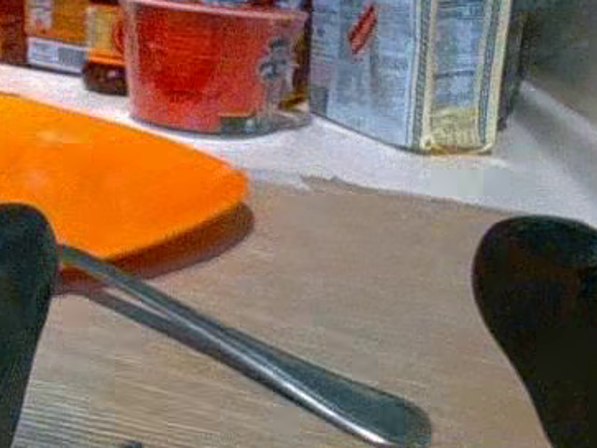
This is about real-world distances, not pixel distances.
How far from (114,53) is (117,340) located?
1.235ft

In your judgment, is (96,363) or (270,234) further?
(270,234)

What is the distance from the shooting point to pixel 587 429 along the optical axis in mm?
85

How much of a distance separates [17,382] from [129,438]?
83 mm

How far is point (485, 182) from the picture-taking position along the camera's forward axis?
0.418 m

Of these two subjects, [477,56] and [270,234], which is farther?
[477,56]

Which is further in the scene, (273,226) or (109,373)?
(273,226)

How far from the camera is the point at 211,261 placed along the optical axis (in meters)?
0.249

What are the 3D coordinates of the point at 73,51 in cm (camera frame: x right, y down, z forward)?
(-19.9, -15.2, 56.8)

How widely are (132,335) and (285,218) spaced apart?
12.5 centimetres

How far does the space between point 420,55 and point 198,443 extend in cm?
34.4

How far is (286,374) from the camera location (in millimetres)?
183

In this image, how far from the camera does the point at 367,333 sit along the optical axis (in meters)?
0.215

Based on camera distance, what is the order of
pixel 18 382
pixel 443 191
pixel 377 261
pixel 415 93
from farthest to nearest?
pixel 415 93
pixel 443 191
pixel 377 261
pixel 18 382

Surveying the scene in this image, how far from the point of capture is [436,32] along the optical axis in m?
0.441

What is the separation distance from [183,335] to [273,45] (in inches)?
10.76

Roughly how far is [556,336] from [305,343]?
0.121 m

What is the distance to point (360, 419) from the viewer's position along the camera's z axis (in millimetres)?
172

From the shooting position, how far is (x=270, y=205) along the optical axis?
1.042ft

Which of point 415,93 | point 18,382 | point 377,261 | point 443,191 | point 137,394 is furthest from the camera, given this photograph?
point 415,93

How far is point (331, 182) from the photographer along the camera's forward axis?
0.367 metres

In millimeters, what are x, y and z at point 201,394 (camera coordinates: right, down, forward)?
(-25, 44, 172)

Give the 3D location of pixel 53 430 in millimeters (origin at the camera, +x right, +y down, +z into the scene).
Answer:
(-59, 50, 157)
